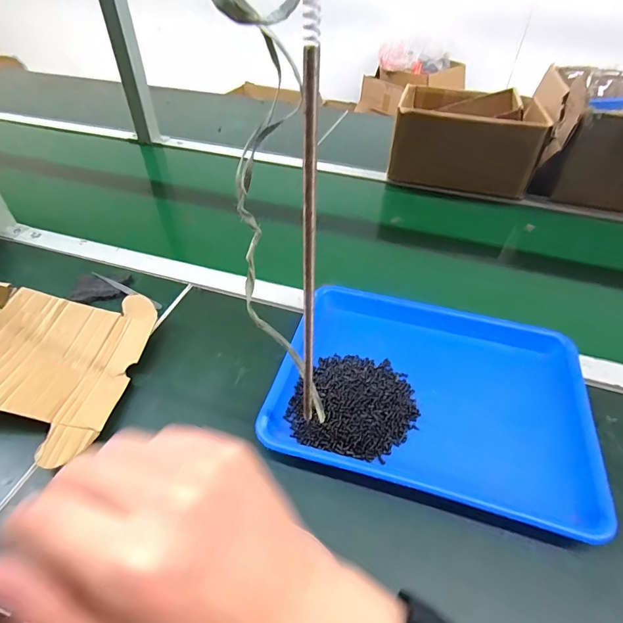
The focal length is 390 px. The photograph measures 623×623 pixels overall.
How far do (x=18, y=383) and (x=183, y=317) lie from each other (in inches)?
7.86

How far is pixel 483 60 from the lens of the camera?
2.164 metres

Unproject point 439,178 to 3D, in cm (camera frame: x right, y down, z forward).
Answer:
(26.9, -27.8, 82.6)

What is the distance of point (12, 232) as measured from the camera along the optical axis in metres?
0.684

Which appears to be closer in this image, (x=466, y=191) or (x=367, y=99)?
(x=466, y=191)

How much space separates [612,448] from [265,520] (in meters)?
0.452

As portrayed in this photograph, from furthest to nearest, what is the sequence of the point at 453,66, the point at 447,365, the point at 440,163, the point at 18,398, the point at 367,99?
the point at 367,99 > the point at 453,66 > the point at 440,163 > the point at 447,365 > the point at 18,398

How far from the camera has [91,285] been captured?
1.893ft

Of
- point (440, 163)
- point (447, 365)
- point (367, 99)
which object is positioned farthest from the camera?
point (367, 99)

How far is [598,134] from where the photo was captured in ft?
2.340

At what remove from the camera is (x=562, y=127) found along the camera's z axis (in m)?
0.769

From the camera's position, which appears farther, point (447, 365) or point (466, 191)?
point (466, 191)

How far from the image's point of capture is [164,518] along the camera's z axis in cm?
13.0

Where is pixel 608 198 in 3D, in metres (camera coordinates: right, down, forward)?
(0.576, -0.220, 0.765)

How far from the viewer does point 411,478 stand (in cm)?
40.3

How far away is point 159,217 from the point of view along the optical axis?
1030 millimetres

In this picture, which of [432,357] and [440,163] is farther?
[440,163]

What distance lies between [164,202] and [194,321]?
59.9 centimetres

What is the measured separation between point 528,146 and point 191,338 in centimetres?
69.0

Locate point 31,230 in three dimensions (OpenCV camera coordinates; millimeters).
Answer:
(-493, -143, 694)

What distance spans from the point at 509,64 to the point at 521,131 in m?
1.778

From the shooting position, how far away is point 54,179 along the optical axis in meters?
0.891

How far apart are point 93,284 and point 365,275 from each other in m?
0.750
